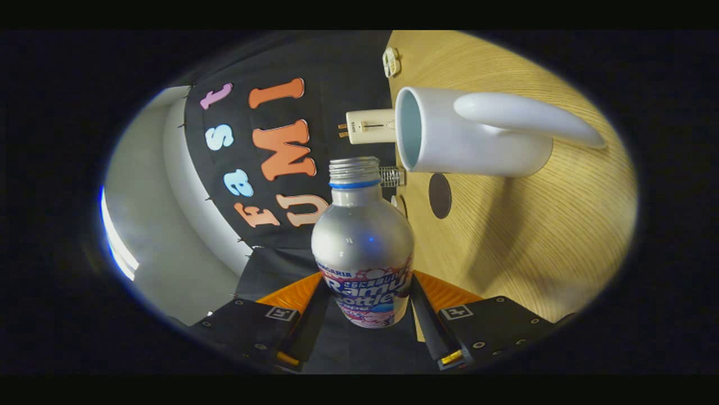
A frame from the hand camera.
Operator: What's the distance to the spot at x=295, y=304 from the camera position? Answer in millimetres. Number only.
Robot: 89
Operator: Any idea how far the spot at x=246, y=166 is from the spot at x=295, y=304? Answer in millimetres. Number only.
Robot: 1055
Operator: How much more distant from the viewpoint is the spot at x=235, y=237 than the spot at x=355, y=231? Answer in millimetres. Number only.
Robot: 1367
